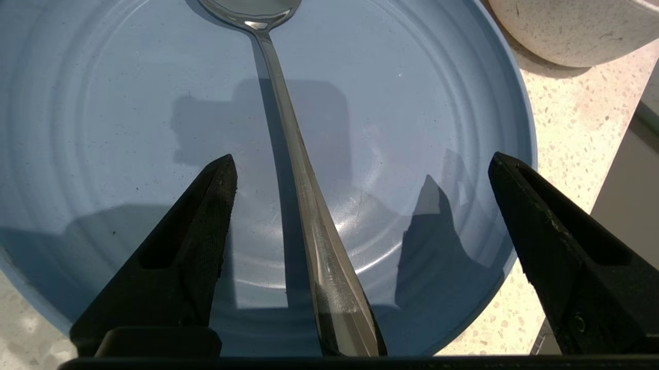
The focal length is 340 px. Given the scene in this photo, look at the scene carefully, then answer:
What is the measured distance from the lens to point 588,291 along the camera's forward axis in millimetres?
82

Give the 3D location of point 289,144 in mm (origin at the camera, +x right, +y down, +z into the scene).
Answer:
(-16, -18, 135)

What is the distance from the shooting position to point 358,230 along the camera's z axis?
5.31 inches

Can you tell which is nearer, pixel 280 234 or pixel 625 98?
pixel 280 234

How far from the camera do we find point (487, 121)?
15.2 cm

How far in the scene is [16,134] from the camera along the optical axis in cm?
10.5

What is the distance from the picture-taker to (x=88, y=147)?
118mm

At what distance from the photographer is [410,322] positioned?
11.9cm

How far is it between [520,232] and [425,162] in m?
0.05

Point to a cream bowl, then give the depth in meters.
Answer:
(571,26), 0.161 meters

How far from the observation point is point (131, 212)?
11.7cm

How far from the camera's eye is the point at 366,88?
153 millimetres

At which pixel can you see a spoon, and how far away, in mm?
[303,195], 129 mm

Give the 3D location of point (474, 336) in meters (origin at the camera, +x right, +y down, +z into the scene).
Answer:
(0.062, 0.063, 0.140)

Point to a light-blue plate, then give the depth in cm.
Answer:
(103, 129), 12.2 cm

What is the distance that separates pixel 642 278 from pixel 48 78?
0.616 ft

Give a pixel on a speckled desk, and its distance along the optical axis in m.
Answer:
[566, 134], 0.186 m

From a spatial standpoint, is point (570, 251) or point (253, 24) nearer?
point (570, 251)

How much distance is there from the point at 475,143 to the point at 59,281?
0.528ft

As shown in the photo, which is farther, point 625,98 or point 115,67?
point 625,98

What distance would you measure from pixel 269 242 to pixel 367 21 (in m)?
0.12
